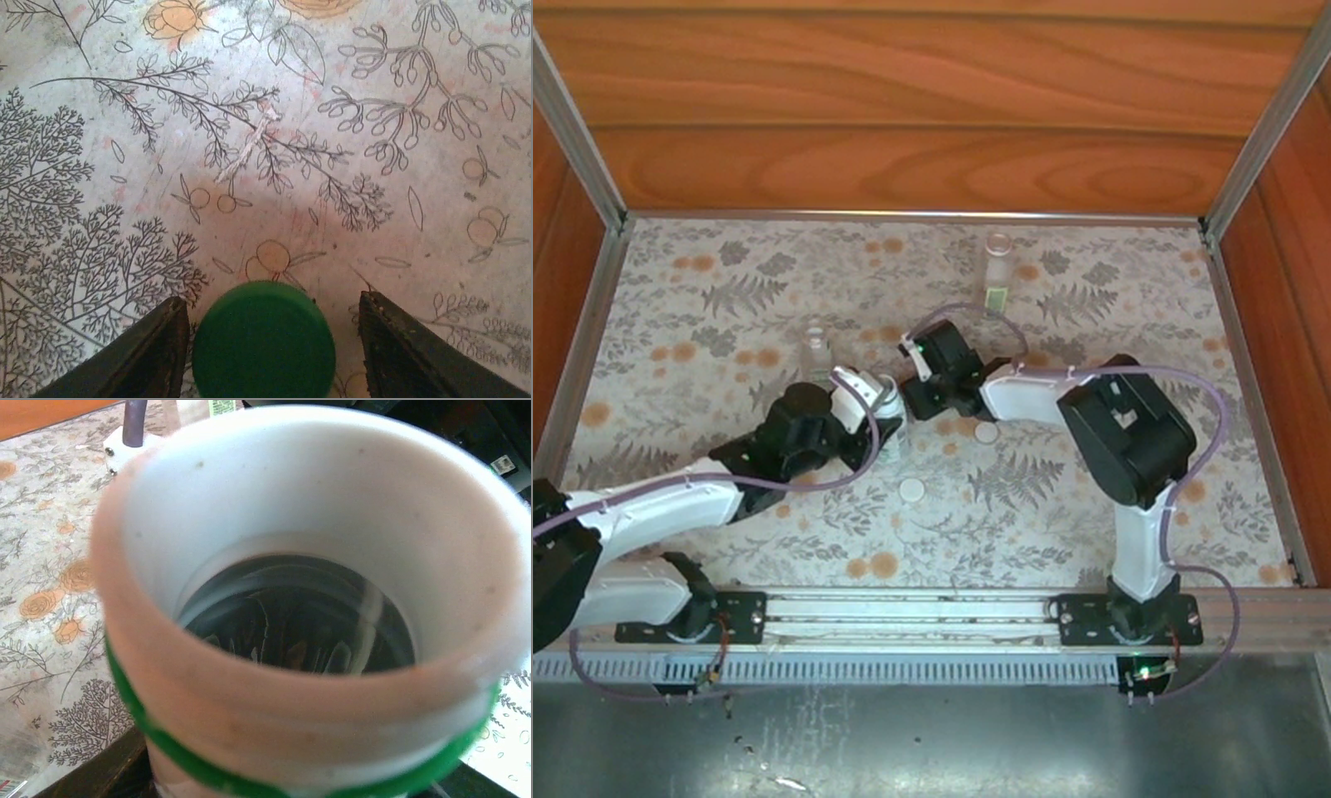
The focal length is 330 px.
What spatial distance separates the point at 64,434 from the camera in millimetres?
405

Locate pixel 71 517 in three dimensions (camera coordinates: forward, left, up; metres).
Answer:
(0.317, 0.193, 0.080)

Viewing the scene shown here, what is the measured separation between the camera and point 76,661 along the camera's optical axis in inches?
9.02

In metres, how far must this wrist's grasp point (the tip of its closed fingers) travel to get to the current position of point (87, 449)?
0.42

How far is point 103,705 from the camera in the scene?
0.695 feet

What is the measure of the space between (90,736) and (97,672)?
0.04 meters

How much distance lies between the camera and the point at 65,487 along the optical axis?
0.34m

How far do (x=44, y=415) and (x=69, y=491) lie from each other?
0.20 m

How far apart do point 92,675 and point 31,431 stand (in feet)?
1.22

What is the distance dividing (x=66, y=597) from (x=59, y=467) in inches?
7.67

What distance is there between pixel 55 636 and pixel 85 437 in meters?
0.29

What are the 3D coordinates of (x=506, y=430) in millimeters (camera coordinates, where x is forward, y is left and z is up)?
(103, -77, 54)

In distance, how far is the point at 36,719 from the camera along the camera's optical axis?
0.20m

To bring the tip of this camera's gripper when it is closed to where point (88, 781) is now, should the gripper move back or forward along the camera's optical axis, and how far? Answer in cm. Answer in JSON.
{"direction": "back", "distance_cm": 4.3}

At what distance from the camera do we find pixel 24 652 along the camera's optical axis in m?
0.23

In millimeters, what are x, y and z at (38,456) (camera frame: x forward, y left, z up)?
(376, 268, 167)

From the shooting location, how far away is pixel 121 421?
43.1 cm

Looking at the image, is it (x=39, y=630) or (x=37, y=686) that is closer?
(x=37, y=686)

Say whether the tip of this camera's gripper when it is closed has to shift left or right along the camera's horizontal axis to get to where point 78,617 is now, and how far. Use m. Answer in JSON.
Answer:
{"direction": "left", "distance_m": 0.148}

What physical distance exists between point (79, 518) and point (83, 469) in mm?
86

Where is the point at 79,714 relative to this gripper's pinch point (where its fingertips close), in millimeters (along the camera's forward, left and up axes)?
(112, 123, -43)

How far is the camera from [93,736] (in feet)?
0.66

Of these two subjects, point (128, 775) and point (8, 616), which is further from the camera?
point (8, 616)

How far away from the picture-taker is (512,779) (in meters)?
0.20

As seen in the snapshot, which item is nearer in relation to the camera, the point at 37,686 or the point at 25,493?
the point at 37,686

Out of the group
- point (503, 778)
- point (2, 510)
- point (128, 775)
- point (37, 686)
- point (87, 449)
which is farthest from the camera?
point (87, 449)

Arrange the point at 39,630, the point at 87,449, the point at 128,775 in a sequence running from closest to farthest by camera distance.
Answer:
the point at 128,775, the point at 39,630, the point at 87,449
